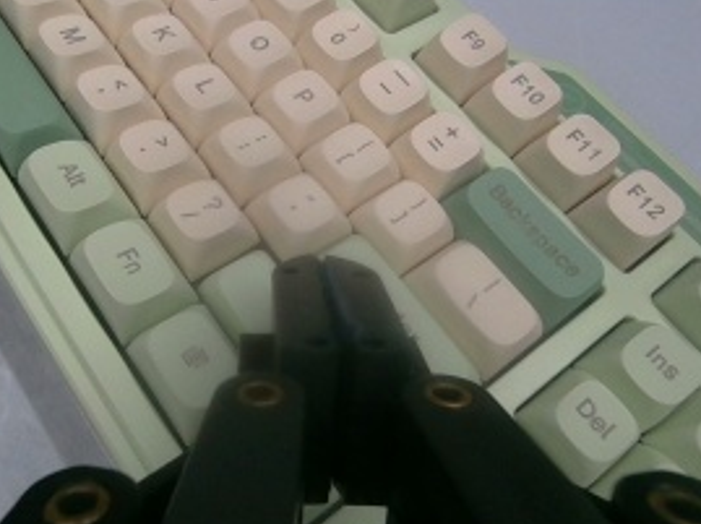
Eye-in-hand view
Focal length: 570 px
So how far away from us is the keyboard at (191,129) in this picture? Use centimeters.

12.9

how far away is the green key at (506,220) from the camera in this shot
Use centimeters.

12.3

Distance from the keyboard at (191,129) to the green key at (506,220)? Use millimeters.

73

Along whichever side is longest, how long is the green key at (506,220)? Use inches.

1.3

